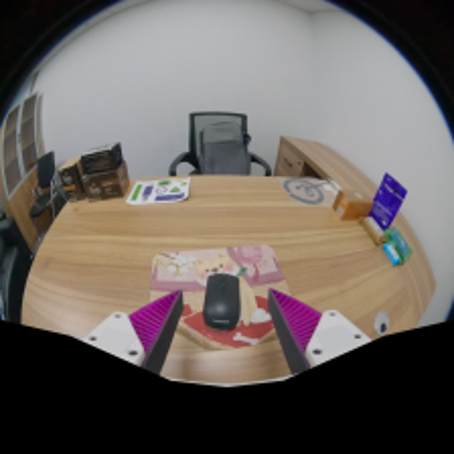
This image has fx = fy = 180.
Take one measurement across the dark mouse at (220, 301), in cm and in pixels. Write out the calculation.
Physical size ≈ 5.3 cm
Edge pixels: (205, 301), (240, 301)
Size in the image = 240 - 205 = 35 px
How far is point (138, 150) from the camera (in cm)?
148.8
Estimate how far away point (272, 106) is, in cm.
133.5
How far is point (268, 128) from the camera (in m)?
1.49
